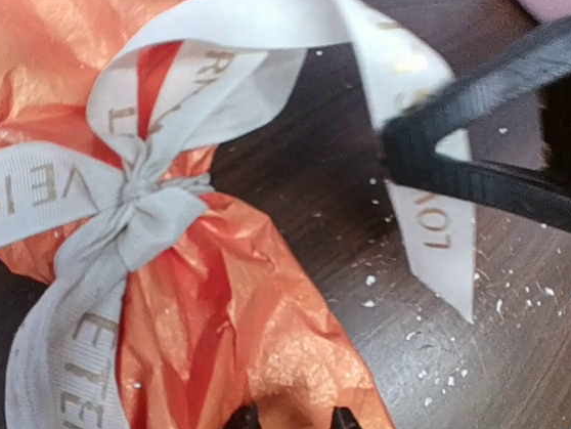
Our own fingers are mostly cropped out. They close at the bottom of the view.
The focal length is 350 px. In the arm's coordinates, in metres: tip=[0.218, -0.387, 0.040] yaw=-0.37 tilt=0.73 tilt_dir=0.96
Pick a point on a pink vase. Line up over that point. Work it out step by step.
Pink vase: at (548, 3)
Spot straight below the gripper: (290, 418)
Error right in the picture: about 0.248 m
Error up in the picture: about 0.309 m
Picture right, in the arm's axes = (cos(yaw), sin(yaw)) = (cos(-0.37), sin(-0.37)) = (0.932, -0.362)
Picture up, in the arm's axes = (-sin(yaw), cos(yaw)) = (0.362, 0.932)
Move = error right * picture right + error up * picture up = 0.248 * (0.932, -0.362) + 0.309 * (0.362, 0.932) = (0.343, 0.198) m
Target = tip + move = (0.218, -0.387) + (0.343, 0.198) = (0.561, -0.189) m
Distance to move = sqrt(0.343^2 + 0.198^2) = 0.396 m
Already lined up (within 0.02 m)? 0.396 >= 0.02, so no
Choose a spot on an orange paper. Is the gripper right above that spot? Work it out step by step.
Orange paper: at (227, 326)
Spot straight below the gripper: (290, 418)
Error right in the picture: about -0.021 m
Error up in the picture: about 0.028 m
Picture right, in the arm's axes = (cos(yaw), sin(yaw)) = (cos(-0.37), sin(-0.37)) = (0.932, -0.362)
Picture up, in the arm's axes = (-sin(yaw), cos(yaw)) = (0.362, 0.932)
Move = error right * picture right + error up * picture up = -0.021 * (0.932, -0.362) + 0.028 * (0.362, 0.932) = (-0.009, 0.034) m
Target = tip + move = (0.218, -0.387) + (-0.009, 0.034) = (0.209, -0.353) m
Distance to move = sqrt((-0.009)^2 + 0.034^2) = 0.035 m
Lined up (within 0.02 m)? 0.035 >= 0.02, so no
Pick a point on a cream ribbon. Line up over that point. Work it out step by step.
Cream ribbon: at (230, 80)
Spot straight below the gripper: (290, 418)
Error right in the picture: about -0.025 m
Error up in the picture: about 0.089 m
Picture right, in the arm's axes = (cos(yaw), sin(yaw)) = (cos(-0.37), sin(-0.37)) = (0.932, -0.362)
Picture up, in the arm's axes = (-sin(yaw), cos(yaw)) = (0.362, 0.932)
Move = error right * picture right + error up * picture up = -0.025 * (0.932, -0.362) + 0.089 * (0.362, 0.932) = (0.009, 0.092) m
Target = tip + move = (0.218, -0.387) + (0.009, 0.092) = (0.227, -0.295) m
Distance to move = sqrt(0.009^2 + 0.092^2) = 0.092 m
Already lined up (within 0.02 m)? 0.092 >= 0.02, so no
